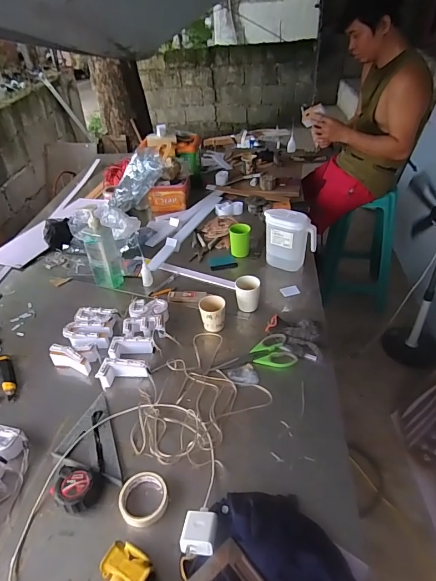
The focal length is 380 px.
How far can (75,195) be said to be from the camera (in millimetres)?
1984

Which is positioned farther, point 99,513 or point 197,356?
point 197,356

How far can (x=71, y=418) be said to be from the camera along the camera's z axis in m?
0.909

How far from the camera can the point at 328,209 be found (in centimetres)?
205.6

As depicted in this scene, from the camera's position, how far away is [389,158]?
5.696 feet

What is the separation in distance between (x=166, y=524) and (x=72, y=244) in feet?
3.633

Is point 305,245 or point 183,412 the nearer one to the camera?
point 183,412

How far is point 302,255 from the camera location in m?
1.288

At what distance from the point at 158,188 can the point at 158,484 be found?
127.3cm

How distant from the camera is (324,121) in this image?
166.3 centimetres

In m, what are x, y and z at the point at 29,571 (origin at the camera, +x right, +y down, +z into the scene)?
(-0.328, 0.489, 0.660)

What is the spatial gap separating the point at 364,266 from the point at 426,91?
93.3 cm

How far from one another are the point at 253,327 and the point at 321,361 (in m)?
0.215

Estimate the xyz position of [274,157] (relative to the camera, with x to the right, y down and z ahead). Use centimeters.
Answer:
(32.4, -75.8, 216.6)

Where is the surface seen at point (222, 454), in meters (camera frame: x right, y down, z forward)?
(0.009, 0.345, 0.800)

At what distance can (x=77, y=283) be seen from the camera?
1.331 m

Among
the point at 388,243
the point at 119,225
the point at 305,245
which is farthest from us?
the point at 388,243

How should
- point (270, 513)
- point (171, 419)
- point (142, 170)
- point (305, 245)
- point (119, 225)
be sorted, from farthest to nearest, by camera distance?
1. point (142, 170)
2. point (119, 225)
3. point (305, 245)
4. point (171, 419)
5. point (270, 513)

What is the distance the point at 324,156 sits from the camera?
7.317 feet

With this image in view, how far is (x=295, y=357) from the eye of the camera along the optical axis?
0.992m

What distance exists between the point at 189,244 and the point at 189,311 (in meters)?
0.382

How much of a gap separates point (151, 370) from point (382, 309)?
1472mm

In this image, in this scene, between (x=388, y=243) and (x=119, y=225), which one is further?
(x=388, y=243)
